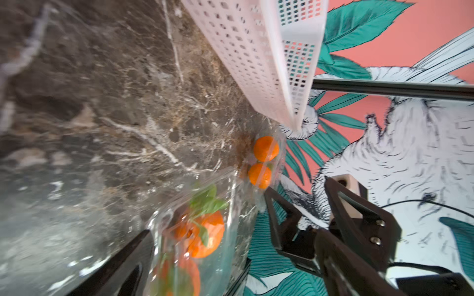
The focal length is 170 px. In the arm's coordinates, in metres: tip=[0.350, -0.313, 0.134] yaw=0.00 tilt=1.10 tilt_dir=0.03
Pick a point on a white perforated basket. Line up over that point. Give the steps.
White perforated basket: at (264, 36)
Going straight down, the gripper lands at: (114, 179)
Gap right in the image ~ 0.102 m
Gap up in the image ~ 0.103 m
Image right, in the arm's axes = (cos(yaw), sin(yaw)) = (cos(0.00), sin(0.00)) = (1.000, 0.000)
Image up, in the arm's axes = (-sin(yaw), cos(yaw)) = (0.000, 1.000)
Move = gap right * image right + gap up * image up = 0.102 * (1.000, 0.000) + 0.103 * (0.000, 1.000) = (0.102, 0.103) m
New position = tip + move = (0.350, -0.313) + (0.102, 0.103) = (0.452, -0.210) m
Length of the move = sqrt(0.102**2 + 0.103**2) = 0.145 m
Lined up to begin with (within 0.02 m)? 0.145 >= 0.02, so no
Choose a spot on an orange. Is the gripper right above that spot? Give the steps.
Orange: at (262, 146)
Going straight down, the gripper lands at: (114, 179)
Gap right in the image ~ 0.295 m
Gap up in the image ~ -0.091 m (measured parallel to the ground, though from here the point appears above the landing spot)
Image right, in the arm's axes = (cos(yaw), sin(yaw)) = (cos(0.00), sin(0.00)) = (1.000, 0.000)
Image up, in the arm's axes = (-sin(yaw), cos(yaw)) = (0.000, 1.000)
Move = gap right * image right + gap up * image up = 0.295 * (1.000, 0.000) + (-0.091) * (0.000, 1.000) = (0.295, -0.091) m
New position = tip + move = (0.350, -0.313) + (0.295, -0.091) = (0.645, -0.404) m
Length of the move = sqrt(0.295**2 + (-0.091)**2) = 0.309 m
Lined up (within 0.02 m)? 0.309 >= 0.02, so no
